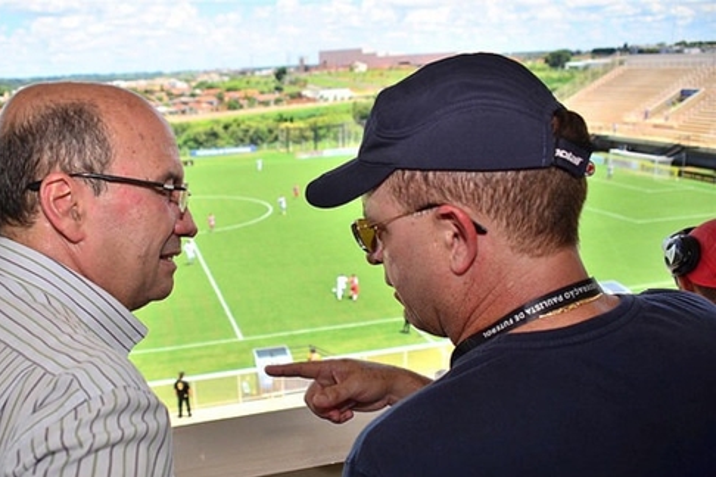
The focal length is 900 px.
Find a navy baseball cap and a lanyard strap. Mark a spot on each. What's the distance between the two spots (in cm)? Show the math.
Navy baseball cap: at (455, 127), depth ~ 78.7 cm
Lanyard strap: at (531, 312), depth ~ 77.6 cm
Gap across the image ~ 17.3 cm
Depth gap = 78.7 - 77.6 = 1.1 cm
Straight-line distance = sqrt(gap across the image**2 + depth gap**2) = sqrt(17.3**2 + 1.1**2) = 17.3 cm
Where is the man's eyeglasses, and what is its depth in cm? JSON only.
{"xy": [159, 187], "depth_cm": 94.1}
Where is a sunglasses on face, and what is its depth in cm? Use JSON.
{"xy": [376, 228], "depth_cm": 86.2}
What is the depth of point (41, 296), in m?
0.856
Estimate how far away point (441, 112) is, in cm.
79.5
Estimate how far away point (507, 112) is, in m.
0.790
